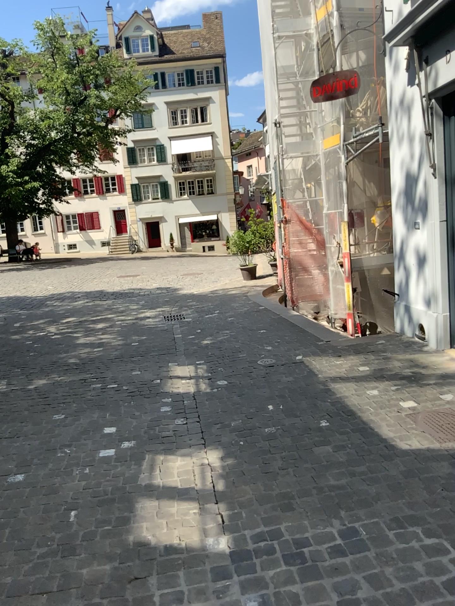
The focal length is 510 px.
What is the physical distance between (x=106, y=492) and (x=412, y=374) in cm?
282

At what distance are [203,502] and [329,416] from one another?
1.32 metres

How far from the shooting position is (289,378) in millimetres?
4652

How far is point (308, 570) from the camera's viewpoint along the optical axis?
2109 mm

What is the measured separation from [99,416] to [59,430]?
35cm

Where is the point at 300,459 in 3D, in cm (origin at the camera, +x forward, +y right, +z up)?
(310, 44, -97)

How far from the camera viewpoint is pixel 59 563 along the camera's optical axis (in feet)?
7.52

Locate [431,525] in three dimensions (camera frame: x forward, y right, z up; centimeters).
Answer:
(230, 92, -102)

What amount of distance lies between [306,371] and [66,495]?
258 cm

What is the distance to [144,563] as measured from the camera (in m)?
2.25

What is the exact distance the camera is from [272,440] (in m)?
3.41

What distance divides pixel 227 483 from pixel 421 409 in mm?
1593

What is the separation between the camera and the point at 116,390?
472cm

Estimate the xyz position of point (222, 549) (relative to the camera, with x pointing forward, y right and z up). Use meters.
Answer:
(2.32, -0.03, -1.14)

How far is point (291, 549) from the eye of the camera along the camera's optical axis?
7.40 ft

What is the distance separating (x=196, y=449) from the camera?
11.1ft

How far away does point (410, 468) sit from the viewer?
2.82 m
